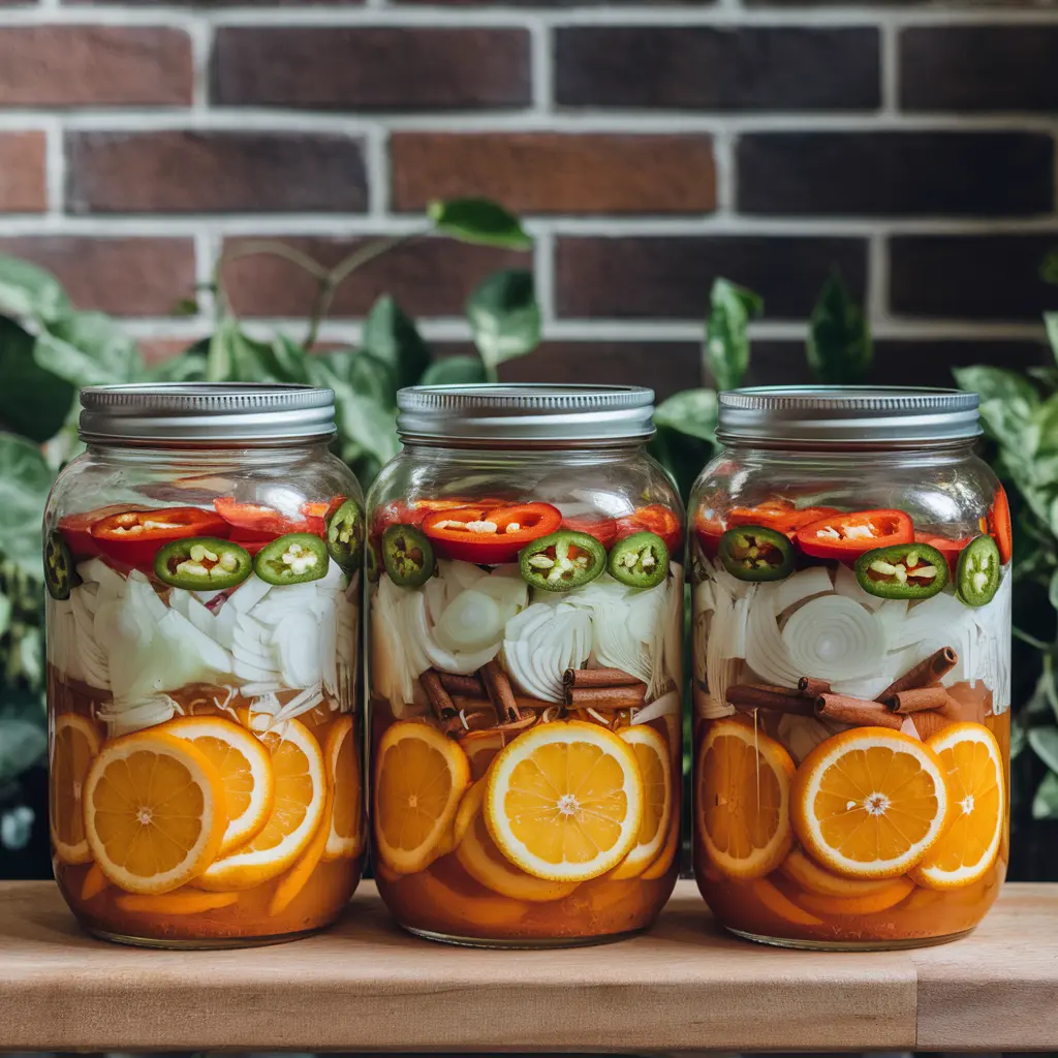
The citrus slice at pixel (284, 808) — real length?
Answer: roughly 0.063 m
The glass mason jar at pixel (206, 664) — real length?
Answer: roughly 0.210 m
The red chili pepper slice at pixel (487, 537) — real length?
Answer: roughly 0.049 m
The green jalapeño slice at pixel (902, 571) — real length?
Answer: roughly 0.033 m
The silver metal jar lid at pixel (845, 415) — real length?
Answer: roughly 0.096 m
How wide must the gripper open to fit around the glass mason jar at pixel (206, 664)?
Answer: roughly 0.114 m
